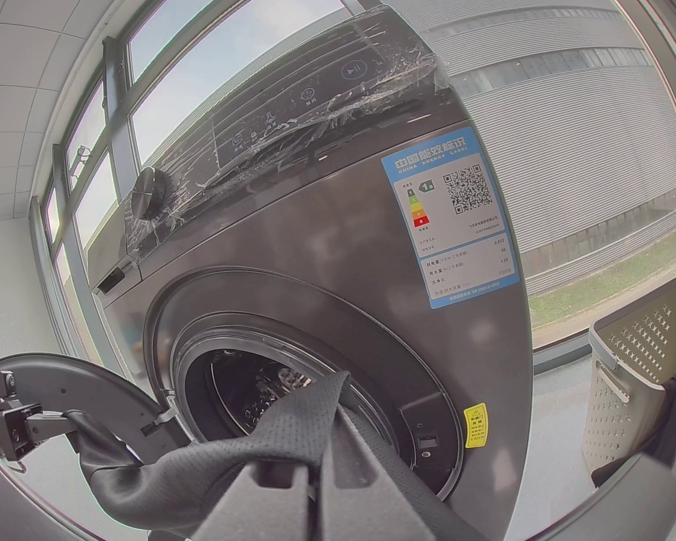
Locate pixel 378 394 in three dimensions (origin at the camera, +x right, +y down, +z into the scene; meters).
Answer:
(0.039, 0.111, 0.198)

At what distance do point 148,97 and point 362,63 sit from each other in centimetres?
171.8

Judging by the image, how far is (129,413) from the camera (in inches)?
9.37

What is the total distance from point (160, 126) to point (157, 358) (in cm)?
141.1

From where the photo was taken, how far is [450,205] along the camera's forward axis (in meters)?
0.146

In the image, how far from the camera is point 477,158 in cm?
13.6

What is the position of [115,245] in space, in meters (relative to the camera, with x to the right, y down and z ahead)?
(-0.313, -0.037, 0.245)

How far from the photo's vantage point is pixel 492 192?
13.8cm

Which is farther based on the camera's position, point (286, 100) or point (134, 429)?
point (134, 429)

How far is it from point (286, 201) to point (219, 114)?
0.371 feet

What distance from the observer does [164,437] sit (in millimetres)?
266

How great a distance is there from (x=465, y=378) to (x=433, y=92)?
20.7 centimetres

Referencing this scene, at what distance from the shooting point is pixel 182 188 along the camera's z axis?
0.190 m

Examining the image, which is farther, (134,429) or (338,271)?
(134,429)

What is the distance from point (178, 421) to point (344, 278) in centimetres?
39.8

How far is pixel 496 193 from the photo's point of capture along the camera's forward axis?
137 millimetres

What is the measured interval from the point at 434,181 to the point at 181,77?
1.547m

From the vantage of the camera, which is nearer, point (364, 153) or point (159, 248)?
point (364, 153)

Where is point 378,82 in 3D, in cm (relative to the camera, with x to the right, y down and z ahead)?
(3.0, -12.3, 13.1)

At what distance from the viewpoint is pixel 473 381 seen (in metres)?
0.165

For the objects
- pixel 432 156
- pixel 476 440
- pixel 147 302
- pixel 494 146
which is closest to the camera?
pixel 432 156

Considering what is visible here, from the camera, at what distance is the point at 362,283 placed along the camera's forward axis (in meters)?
0.172

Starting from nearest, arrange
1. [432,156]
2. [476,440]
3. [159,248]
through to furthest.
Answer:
[432,156]
[476,440]
[159,248]
